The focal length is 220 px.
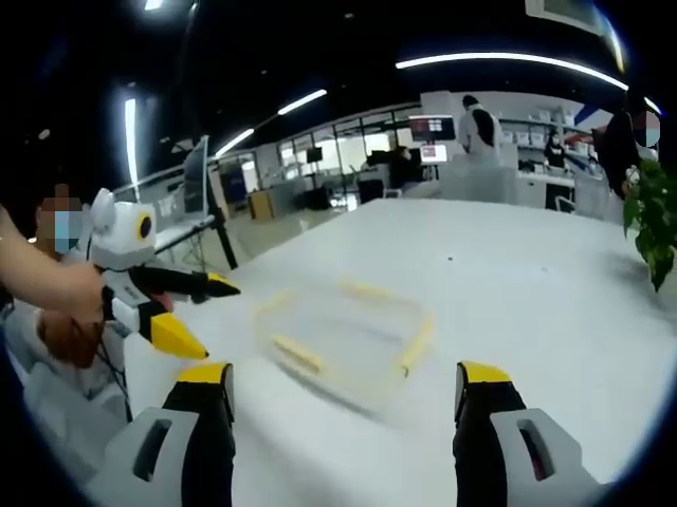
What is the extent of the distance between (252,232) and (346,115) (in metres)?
3.650

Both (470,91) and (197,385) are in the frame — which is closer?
(197,385)

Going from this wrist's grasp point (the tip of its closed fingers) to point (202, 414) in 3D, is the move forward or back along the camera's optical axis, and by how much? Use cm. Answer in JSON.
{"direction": "back", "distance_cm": 7.8}

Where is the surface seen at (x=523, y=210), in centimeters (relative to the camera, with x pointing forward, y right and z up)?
(65.2, 71.4, 19.2)

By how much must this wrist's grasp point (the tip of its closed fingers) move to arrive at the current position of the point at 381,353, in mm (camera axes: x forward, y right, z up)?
(121, 36, -57)

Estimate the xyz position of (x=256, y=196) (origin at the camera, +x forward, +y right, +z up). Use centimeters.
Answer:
(453.4, -186.0, 137.0)

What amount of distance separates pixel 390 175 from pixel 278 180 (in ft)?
11.467

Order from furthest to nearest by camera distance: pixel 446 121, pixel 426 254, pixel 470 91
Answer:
pixel 470 91 → pixel 446 121 → pixel 426 254

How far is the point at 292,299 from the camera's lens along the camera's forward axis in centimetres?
39.3

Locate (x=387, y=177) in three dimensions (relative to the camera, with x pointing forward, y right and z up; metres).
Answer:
(2.499, 0.548, 0.968)

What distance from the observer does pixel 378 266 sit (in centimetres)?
45.6

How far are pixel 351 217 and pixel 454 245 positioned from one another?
0.465 meters

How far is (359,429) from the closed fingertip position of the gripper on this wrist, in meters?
0.109

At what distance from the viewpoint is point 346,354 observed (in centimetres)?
25.7

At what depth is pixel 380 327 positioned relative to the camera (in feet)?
0.952

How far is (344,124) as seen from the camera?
16.021 feet

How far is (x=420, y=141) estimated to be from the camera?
2.800 meters

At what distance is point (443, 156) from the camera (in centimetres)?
281.3

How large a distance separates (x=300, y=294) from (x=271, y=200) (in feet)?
14.840

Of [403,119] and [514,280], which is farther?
[403,119]

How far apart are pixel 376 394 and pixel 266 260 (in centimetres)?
48.8

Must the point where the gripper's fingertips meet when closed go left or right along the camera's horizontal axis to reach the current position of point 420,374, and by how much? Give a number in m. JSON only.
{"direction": "right", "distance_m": 0.074}

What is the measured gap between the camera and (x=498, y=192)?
1.269m

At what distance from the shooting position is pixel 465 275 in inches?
14.29

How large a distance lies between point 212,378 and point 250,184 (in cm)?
578.5

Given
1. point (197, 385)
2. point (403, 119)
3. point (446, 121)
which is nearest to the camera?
point (197, 385)

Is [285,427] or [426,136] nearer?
[285,427]
